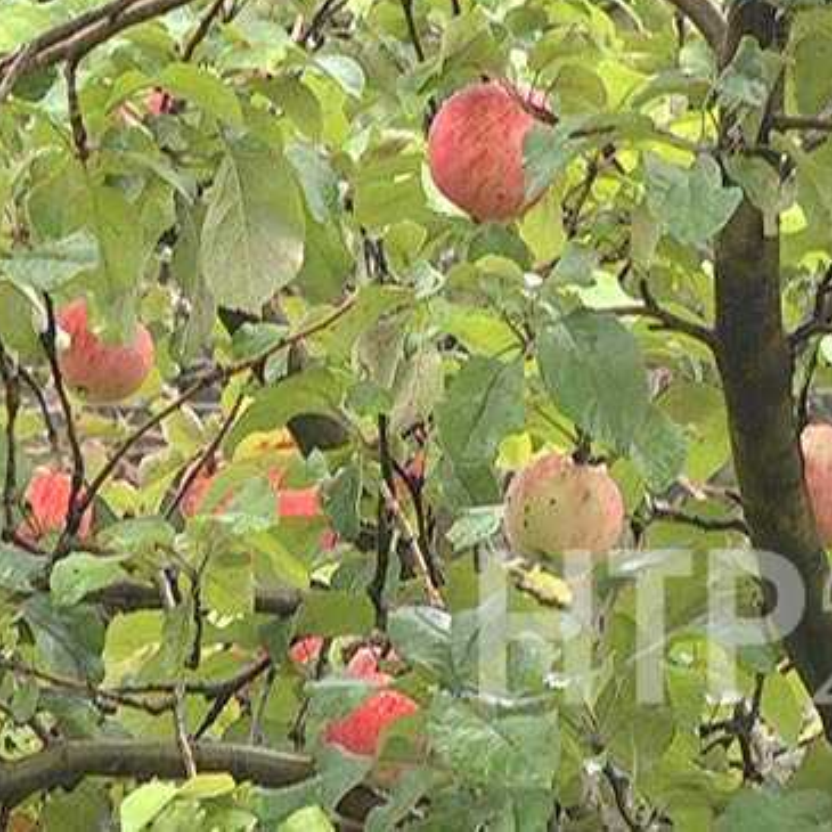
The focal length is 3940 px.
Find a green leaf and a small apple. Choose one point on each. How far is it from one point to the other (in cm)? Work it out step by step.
Green leaf: at (609, 390), depth ≈ 180.9 cm
Small apple: at (484, 149), depth ≈ 196.2 cm
Offset across the image ≈ 12.9 cm
Depth offset = 196.2 - 180.9 = 15.3 cm
Distance = √(offset across the image² + depth offset²) = √(12.9² + 15.3²) = 20.0 cm
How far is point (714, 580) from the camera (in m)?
1.93
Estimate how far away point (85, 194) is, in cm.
189.6
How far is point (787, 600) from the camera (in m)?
2.03
